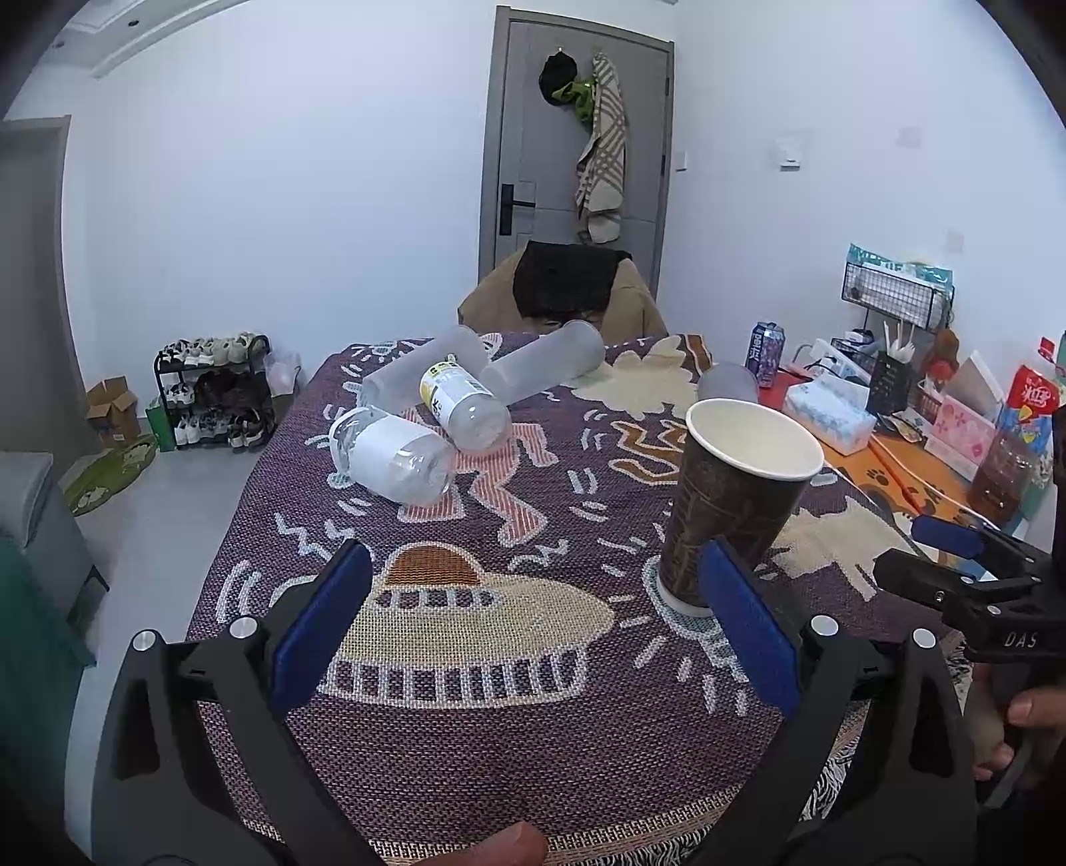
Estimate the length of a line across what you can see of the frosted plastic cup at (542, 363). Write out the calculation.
Real span ~ 7.4 cm
Edges: (531, 341), (555, 386)
Apparent span = sqrt((555 - 531)**2 + (386 - 341)**2) = 51 px
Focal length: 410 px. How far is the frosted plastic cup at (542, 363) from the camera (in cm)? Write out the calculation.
Distance = focal length * real span / apparent span = 410 * 7.4 / 51 = 59.5 cm
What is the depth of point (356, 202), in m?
1.494
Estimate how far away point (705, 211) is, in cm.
147.4
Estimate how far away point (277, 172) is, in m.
1.315
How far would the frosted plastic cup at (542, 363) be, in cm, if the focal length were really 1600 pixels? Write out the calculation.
Distance = focal length * real span / apparent span = 1600 * 7.4 / 51 = 232.2 cm
